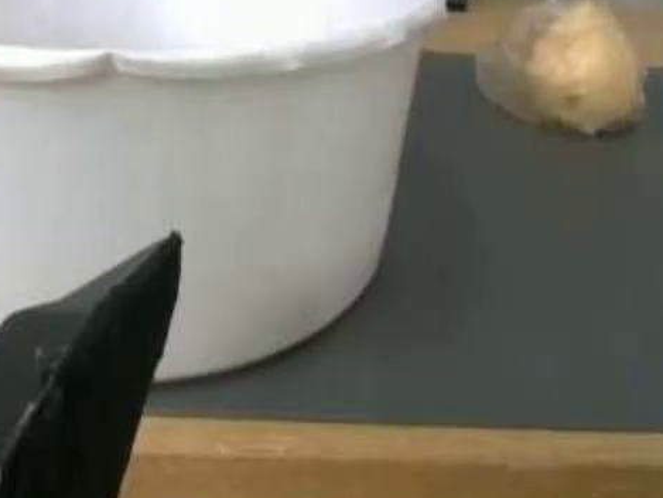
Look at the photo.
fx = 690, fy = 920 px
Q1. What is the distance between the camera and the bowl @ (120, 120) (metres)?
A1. Depth: 0.194 m.

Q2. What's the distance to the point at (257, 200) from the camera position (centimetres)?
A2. It's roughly 21.8 cm from the lens.

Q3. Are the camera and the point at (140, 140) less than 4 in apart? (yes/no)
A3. No.

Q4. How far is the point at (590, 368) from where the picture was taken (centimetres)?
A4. 25.6 cm.

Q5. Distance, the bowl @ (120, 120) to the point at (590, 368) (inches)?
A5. About 7.1 in.

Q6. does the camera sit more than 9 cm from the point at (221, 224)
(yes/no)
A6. Yes.

